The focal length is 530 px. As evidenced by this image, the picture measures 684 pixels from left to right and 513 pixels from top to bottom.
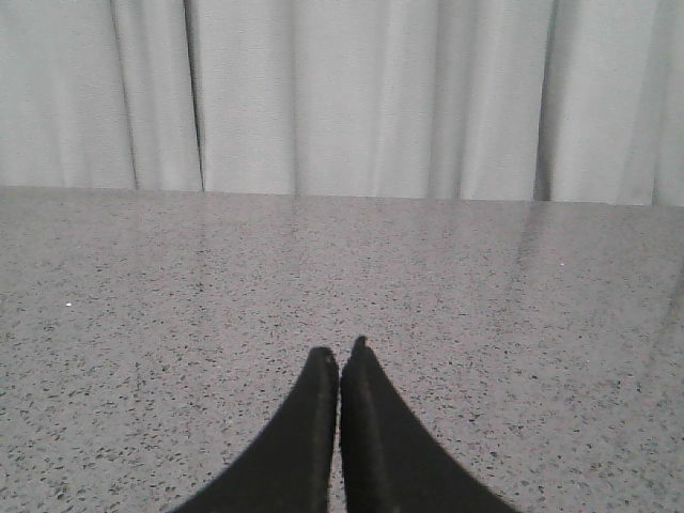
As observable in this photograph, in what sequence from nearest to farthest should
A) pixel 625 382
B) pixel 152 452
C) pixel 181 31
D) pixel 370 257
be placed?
1. pixel 152 452
2. pixel 625 382
3. pixel 370 257
4. pixel 181 31

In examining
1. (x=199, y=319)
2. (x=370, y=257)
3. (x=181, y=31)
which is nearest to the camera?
(x=199, y=319)

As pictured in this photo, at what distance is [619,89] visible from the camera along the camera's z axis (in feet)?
1.966

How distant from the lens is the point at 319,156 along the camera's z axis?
2.039 feet

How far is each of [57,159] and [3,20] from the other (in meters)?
0.139

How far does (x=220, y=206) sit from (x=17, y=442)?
1.117 feet

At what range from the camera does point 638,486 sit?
0.227 m

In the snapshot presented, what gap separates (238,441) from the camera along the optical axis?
239 mm

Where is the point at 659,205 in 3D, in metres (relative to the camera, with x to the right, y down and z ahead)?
(0.391, -0.037, 0.657)

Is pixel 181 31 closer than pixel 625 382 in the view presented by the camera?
No

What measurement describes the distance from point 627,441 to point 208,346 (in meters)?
0.224

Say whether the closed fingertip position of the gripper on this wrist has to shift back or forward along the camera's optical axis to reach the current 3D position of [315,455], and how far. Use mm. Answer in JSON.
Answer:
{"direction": "back", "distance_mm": 43}

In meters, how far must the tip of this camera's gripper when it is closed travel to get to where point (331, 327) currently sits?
0.222

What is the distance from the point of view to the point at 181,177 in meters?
0.583

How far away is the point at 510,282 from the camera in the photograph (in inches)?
16.37

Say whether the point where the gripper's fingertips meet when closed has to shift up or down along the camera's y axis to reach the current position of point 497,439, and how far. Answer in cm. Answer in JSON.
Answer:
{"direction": "down", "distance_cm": 6.3}

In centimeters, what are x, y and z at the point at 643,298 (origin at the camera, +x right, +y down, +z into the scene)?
(22.9, 4.8, 40.4)

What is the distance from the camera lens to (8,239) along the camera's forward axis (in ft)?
1.451

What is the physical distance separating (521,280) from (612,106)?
0.309 metres

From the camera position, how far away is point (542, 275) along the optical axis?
1.427ft

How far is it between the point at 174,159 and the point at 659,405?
1.601 feet

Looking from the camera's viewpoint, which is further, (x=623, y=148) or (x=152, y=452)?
(x=623, y=148)

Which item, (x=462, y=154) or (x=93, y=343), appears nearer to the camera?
(x=93, y=343)

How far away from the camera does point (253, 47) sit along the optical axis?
54.1 centimetres

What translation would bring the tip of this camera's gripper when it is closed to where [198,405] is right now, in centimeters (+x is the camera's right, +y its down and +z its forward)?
(-7.1, 5.1, 14.4)

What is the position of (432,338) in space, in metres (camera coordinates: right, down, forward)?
(0.056, 0.065, 0.331)

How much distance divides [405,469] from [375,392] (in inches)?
0.85
